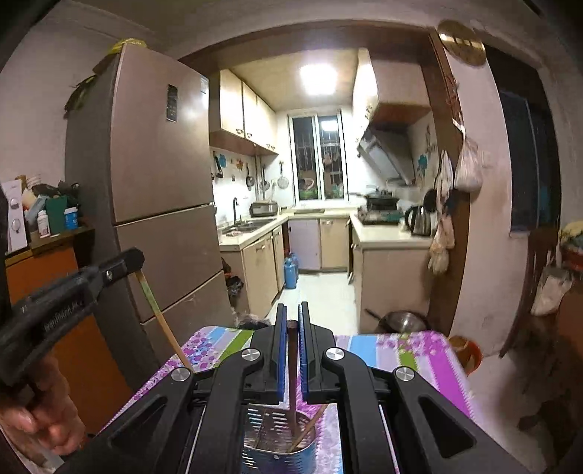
Between the fridge at pixel (162,204) and the table at pixel (422,364), how far is it? In m, please. No need to be exact. Answer in a sentence.
The table at pixel (422,364) and the fridge at pixel (162,204) sit about 1.0 meters from each other.
Please report the distance between the lens and the fridge at pixel (162,204). In m, please. No need to be exact. Answer in a sentence.
The image puts the fridge at pixel (162,204) at a depth of 0.8 meters.
quick check: the spot at pixel (328,151) or the spot at pixel (236,238) closer to cam? Answer in a sentence.
Weighing the spot at pixel (328,151) against the spot at pixel (236,238) for camera distance, the nearer is the spot at pixel (236,238).
Tell me the distance between the camera and the table at pixel (422,364). In m, please. No need to be exact. Answer in a sentence.
The range from the camera to the table at pixel (422,364) is 0.4 meters.
I'd like the distance from the camera to the spot at pixel (430,303). In m, please. No need to be exact. Answer in a sentence.
The spot at pixel (430,303) is at a depth of 1.3 meters.
How much distance separates the camera from the spot at pixel (325,106)? In m, please. No need to be exact. Answer in a sentence.
The camera is separated from the spot at pixel (325,106) by 2.9 meters.
Depth estimate for the spot at pixel (443,369), please. In m, please. No need to be exact. Answer in a sentence.
The spot at pixel (443,369) appears at a camera distance of 0.4 meters.
Range to the spot at pixel (327,260)? In m, please. No need to be exact. Answer in a sentence.
The range from the camera to the spot at pixel (327,260) is 3.0 meters.
